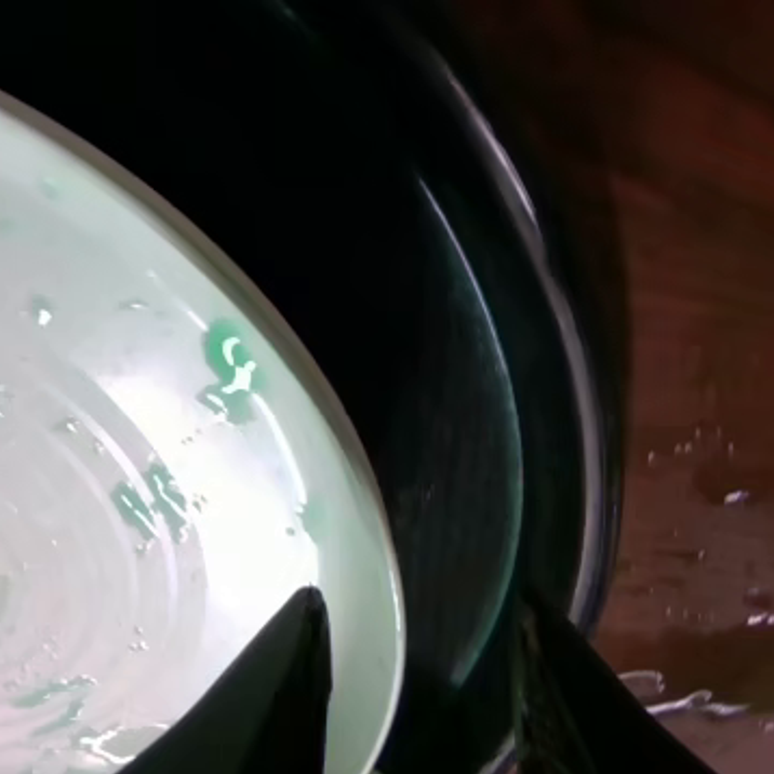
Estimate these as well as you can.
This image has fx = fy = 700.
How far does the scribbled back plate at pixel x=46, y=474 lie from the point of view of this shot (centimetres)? 11.7 centimeters.
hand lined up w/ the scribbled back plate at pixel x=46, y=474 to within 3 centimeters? No.
